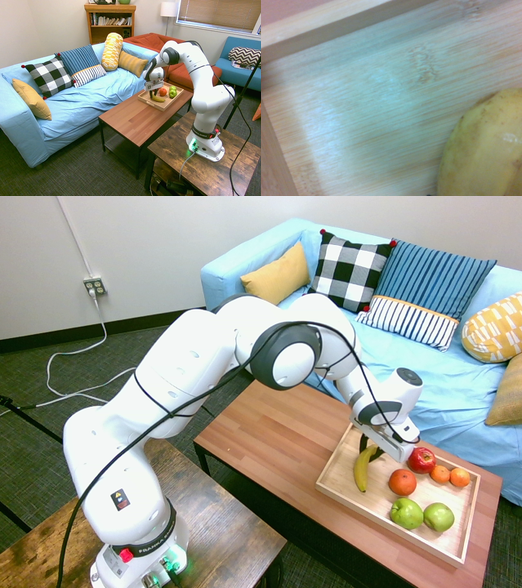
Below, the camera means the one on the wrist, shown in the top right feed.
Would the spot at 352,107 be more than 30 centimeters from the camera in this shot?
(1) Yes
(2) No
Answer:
2
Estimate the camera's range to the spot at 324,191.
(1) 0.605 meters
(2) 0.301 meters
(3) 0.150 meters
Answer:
3
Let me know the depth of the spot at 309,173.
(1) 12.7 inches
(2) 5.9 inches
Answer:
2
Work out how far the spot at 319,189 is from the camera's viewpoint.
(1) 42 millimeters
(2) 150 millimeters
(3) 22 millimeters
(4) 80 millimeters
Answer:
2
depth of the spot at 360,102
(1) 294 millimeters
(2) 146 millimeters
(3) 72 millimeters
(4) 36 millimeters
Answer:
2
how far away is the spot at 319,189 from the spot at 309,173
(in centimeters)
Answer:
0.9 centimeters
